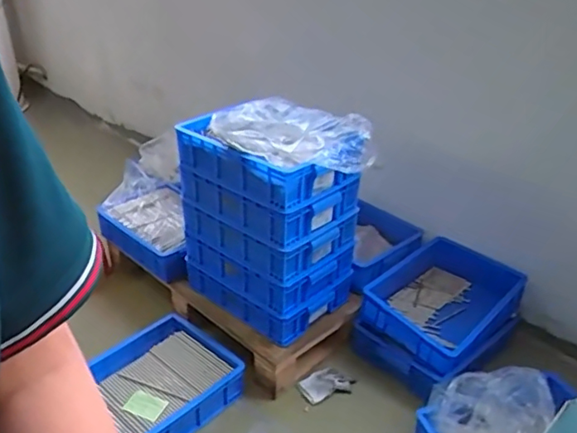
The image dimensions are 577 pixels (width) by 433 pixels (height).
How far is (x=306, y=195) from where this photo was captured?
4.353 ft

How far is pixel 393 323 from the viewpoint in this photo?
1555 mm

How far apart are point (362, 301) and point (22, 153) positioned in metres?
1.453

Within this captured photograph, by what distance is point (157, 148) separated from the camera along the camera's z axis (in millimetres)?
2331

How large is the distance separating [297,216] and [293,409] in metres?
0.539

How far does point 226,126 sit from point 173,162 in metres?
0.841

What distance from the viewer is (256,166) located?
1326 mm

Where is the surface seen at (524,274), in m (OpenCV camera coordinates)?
(0.633, 0.155, 1.556)

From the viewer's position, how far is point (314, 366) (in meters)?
1.587

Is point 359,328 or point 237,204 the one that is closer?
point 237,204

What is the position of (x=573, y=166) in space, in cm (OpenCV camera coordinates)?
(53.0, -9.4, 108.4)

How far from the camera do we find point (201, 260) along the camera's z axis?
164.5cm

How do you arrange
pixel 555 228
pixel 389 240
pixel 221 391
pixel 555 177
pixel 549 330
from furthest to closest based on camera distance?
pixel 389 240
pixel 549 330
pixel 221 391
pixel 555 228
pixel 555 177

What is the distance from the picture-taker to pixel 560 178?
114.4cm

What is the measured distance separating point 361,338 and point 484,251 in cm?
42.8

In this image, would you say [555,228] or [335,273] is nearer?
[555,228]

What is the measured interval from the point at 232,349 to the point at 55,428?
133.0 cm

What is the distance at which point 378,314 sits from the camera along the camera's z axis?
5.162ft

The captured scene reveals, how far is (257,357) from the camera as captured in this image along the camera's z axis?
1517 mm

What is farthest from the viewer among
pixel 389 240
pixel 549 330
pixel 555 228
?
pixel 389 240

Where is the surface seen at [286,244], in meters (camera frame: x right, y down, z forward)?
(-0.005, 0.066, 1.356)

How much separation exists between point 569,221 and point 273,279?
0.687m

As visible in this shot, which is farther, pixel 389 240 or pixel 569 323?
pixel 389 240
